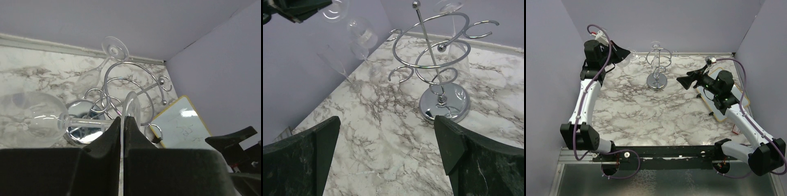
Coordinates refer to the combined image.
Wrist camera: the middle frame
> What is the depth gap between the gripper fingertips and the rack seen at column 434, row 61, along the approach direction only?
20.0 cm
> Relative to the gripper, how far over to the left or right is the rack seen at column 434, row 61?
right 9.7 cm
